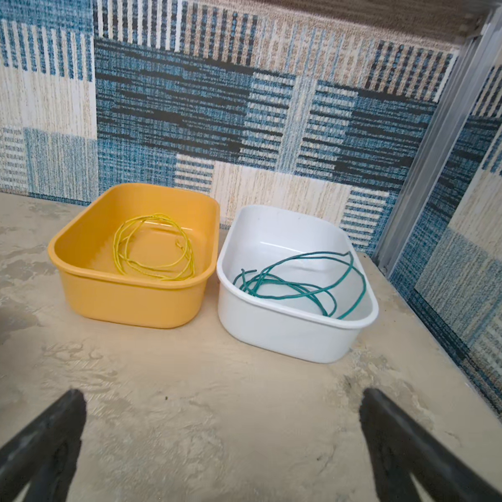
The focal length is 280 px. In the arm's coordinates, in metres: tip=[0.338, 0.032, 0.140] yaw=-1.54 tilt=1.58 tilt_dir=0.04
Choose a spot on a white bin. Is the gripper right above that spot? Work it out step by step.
White bin: at (285, 326)
Spot straight below the gripper: below the image
Gap right in the image ≈ 0.072 m
Gap up in the image ≈ 0.142 m
Image right, in the arm's axes = (cos(yaw), sin(yaw)) = (cos(-1.54), sin(-1.54)) = (0.031, -1.000)
Image up, in the arm's axes = (-sin(yaw), cos(yaw)) = (1.000, 0.031)
Move = gap right · image right + gap up · image up = 0.072 · (0.031, -1.000) + 0.142 · (1.000, 0.031) = (0.144, -0.068) m
Goal = tip + move = (0.338, 0.032) + (0.144, -0.068) = (0.482, -0.036) m
Distance to move = √(0.144² + (-0.068)²) = 0.159 m
Lined up (within 0.02 m)? 0.159 ≥ 0.02, so no
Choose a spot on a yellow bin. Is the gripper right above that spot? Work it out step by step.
Yellow bin: at (131, 298)
Spot straight below the gripper: below the image
Gap right in the image ≈ -0.071 m
Gap up in the image ≈ 0.152 m
Image right, in the arm's axes = (cos(yaw), sin(yaw)) = (cos(-1.54), sin(-1.54)) = (0.031, -1.000)
Image up, in the arm's axes = (-sin(yaw), cos(yaw)) = (1.000, 0.031)
Move = gap right · image right + gap up · image up = -0.071 · (0.031, -1.000) + 0.152 · (1.000, 0.031) = (0.150, 0.076) m
Goal = tip + move = (0.338, 0.032) + (0.150, 0.076) = (0.488, 0.108) m
Distance to move = √(0.150² + 0.076²) = 0.168 m
Lined up (within 0.02 m)? 0.168 ≥ 0.02, so no
